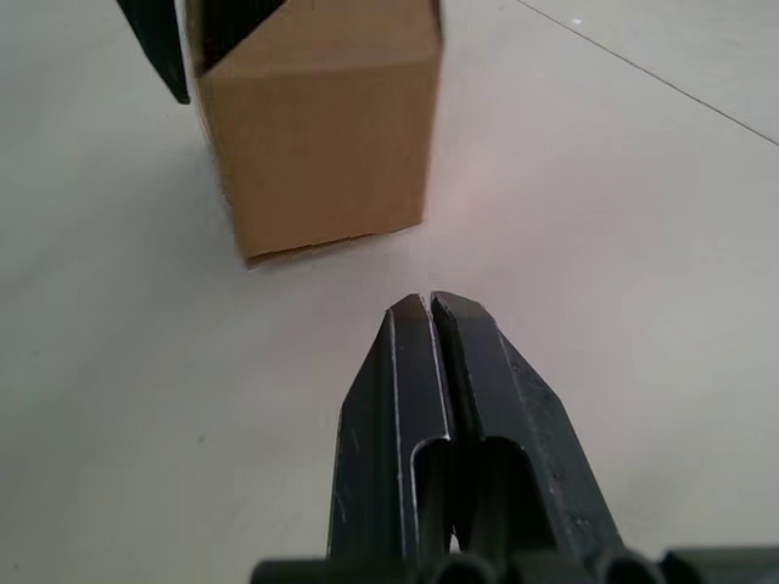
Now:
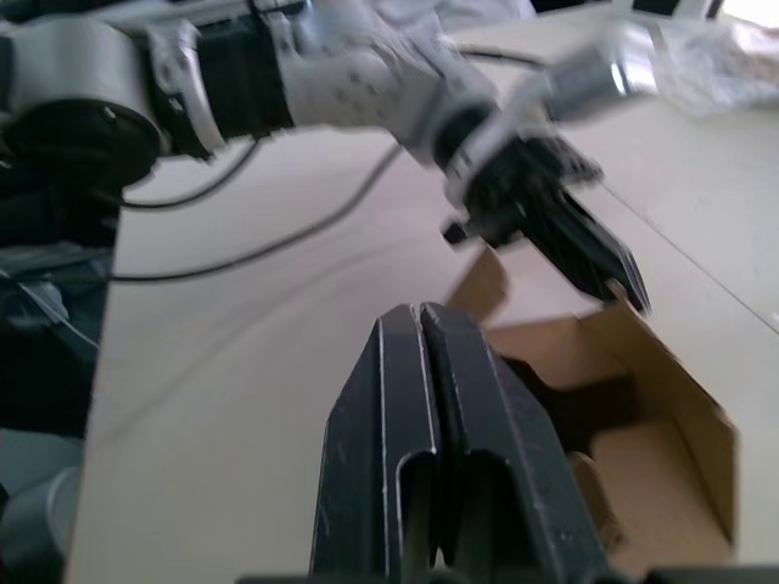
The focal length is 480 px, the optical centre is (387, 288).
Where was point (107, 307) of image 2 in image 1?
out of view
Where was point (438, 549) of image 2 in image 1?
on the gripper
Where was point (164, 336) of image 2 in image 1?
out of view
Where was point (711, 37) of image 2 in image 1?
out of view
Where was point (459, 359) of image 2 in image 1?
on the gripper
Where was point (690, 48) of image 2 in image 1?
out of view
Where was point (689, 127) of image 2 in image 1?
out of view
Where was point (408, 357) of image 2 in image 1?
on the gripper
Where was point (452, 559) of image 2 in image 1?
on the gripper
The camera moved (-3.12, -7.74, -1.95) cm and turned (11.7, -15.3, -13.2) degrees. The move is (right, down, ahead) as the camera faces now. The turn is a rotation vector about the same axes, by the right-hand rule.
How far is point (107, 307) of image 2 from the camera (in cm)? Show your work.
In image 1: out of view, so can't triangulate
Depth ≈ 32.6 cm
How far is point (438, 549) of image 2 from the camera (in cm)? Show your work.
In image 1: it moves with the camera, so can't triangulate
Depth ≈ 6.5 cm
